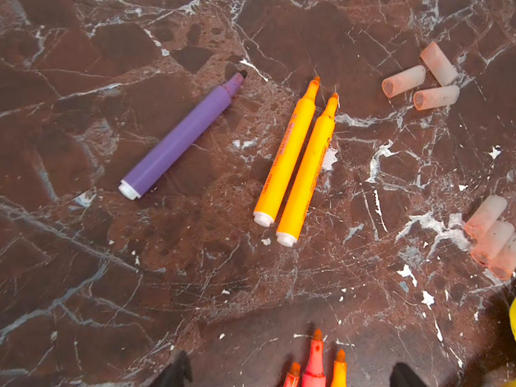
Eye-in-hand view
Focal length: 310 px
The arm sets a ruler down so it separates the purple pen at (138, 181) from the pale pink pen cap at (504, 262). Which side of the ruler is the pale pink pen cap at (504, 262) on in the image, left or right?
a) right b) left
Answer:
a) right
If the wrist camera were aimed at the orange marker pen at (320, 139), which way should it pan to aim at the purple pen at (138, 181), right or left?
a) right b) left
Answer:
b) left
If I widen the canvas only on the side opposite where the pale pink pen cap at (504, 262) lies relative to the gripper, do I extend the left or right edge?
a) right b) left
Answer:
b) left
If a banner gradually covered the image from the top down, which of the pale pink pen cap at (504, 262) or the orange marker pen at (320, 139) would be hidden first?
a) the pale pink pen cap b) the orange marker pen
Answer:
b) the orange marker pen
